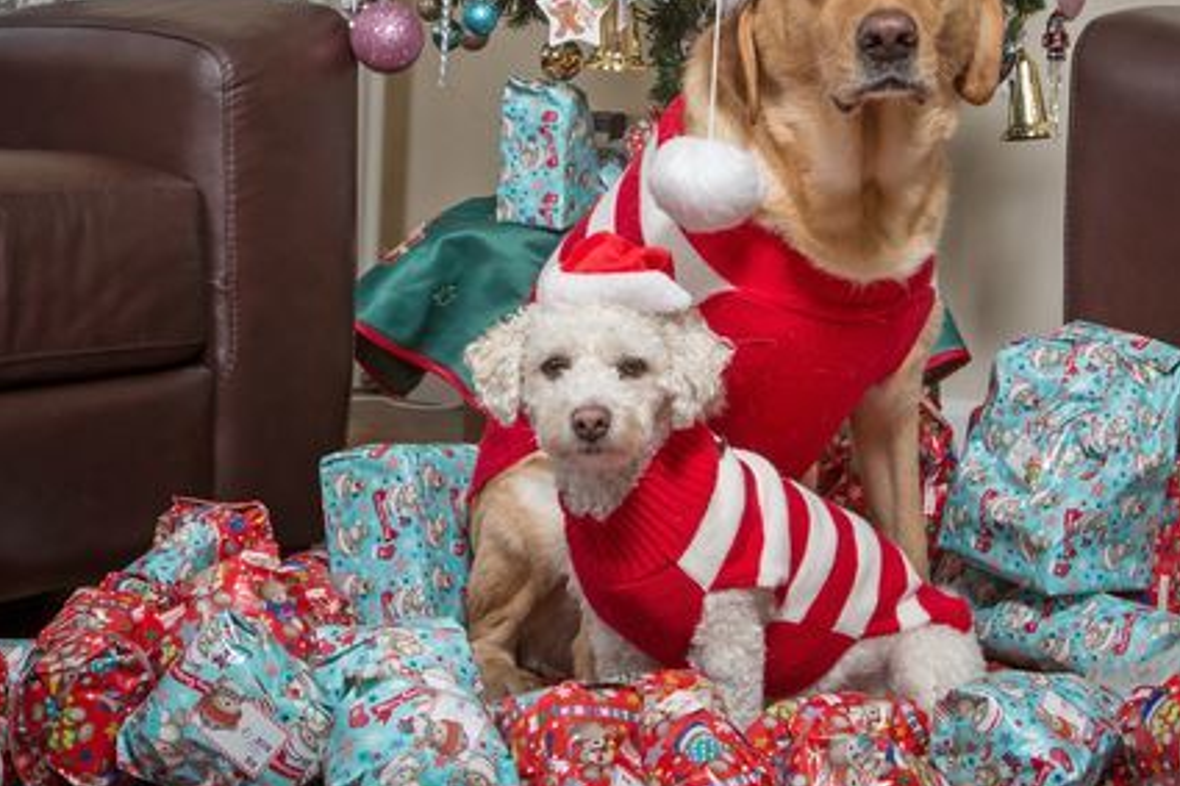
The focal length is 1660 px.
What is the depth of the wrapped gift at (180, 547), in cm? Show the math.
Edges: (103, 582), (270, 516)
Actual size ≈ 18.1 cm
Size in pixels = √((270 − 103)² + (582 − 516)²) = 180 px
Depth = focal length × actual size ÷ size in pixels = 1660 × 18.1 ÷ 180 = 166.9 cm
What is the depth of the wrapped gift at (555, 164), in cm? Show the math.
Edges: (548, 81), (549, 231)
Actual size ≈ 23.4 cm
Size in pixels = √((549 − 548)² + (231 − 81)²) = 150 px
Depth = focal length × actual size ÷ size in pixels = 1660 × 23.4 ÷ 150 = 259.0 cm
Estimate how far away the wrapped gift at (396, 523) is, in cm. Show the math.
Edges: (393, 442), (393, 624)
Actual size ≈ 18.9 cm
Size in pixels = 624 − 442 = 182 px
Depth = focal length × actual size ÷ size in pixels = 1660 × 18.9 ÷ 182 = 172.4 cm
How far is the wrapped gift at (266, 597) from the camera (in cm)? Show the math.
Edges: (180, 600), (348, 606)
Actual size ≈ 14.9 cm
Size in pixels = √((348 − 180)² + (606 − 600)²) = 168 px
Depth = focal length × actual size ÷ size in pixels = 1660 × 14.9 ÷ 168 = 147.2 cm
